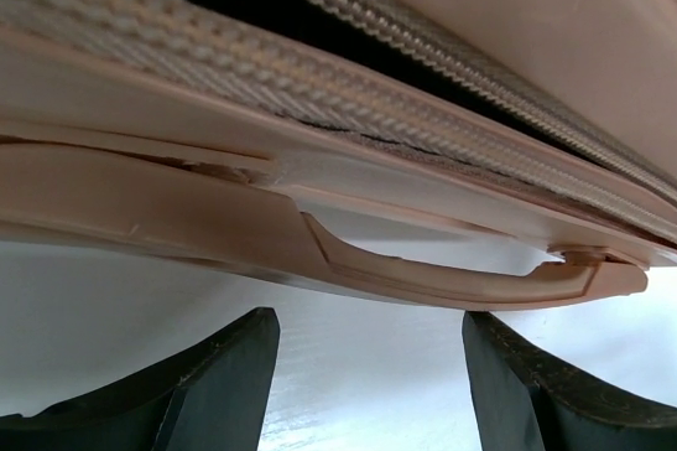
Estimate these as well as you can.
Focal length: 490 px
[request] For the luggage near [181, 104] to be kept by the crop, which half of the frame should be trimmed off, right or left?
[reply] right
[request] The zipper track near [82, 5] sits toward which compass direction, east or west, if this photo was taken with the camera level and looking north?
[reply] west
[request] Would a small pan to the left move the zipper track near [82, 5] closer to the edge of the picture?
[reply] no
